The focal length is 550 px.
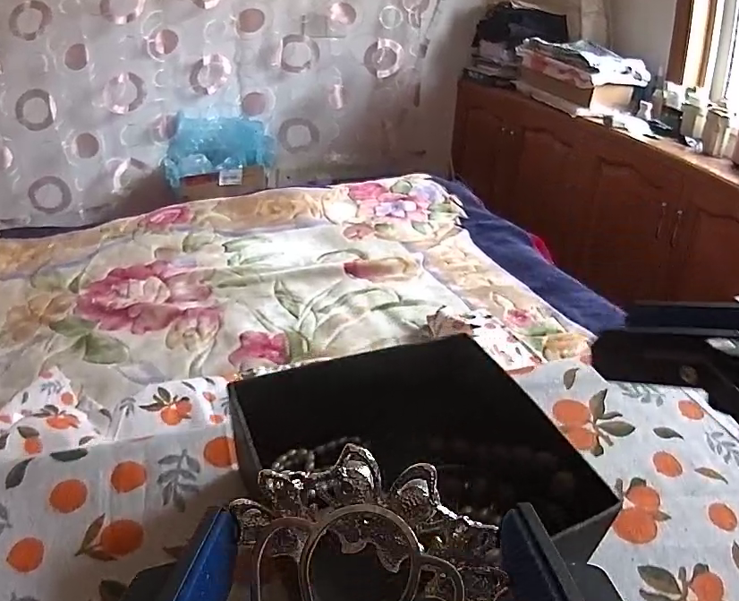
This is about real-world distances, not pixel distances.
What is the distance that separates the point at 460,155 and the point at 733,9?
51.10 inches

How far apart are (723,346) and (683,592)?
157 mm

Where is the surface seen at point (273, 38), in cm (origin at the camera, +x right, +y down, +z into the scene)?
(-34.0, -95.5, 181.1)

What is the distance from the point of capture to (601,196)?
5.170 ft

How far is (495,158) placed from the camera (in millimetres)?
2055

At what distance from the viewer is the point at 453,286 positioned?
3.458ft

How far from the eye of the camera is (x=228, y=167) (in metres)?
1.82

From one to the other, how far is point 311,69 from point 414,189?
802 mm

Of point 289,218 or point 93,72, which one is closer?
point 289,218

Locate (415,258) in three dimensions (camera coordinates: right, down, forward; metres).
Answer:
(0.095, -0.088, 1.145)

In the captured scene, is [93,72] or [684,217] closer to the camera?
[684,217]

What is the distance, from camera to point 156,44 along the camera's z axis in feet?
5.42

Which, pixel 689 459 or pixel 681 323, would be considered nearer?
pixel 681 323

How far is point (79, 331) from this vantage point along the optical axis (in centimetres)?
85.7

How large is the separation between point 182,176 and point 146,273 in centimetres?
83.8

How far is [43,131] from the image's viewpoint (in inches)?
62.99

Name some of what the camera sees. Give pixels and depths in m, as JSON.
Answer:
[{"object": "orange-print cloth", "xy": [730, 556], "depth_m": 0.225}, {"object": "floral bed quilt", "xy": [194, 287], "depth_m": 0.995}, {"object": "ornate silver hair comb", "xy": [364, 529], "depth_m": 0.121}, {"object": "black jewelry box", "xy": [516, 395], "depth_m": 0.249}]

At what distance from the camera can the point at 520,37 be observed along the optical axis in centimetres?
185.2
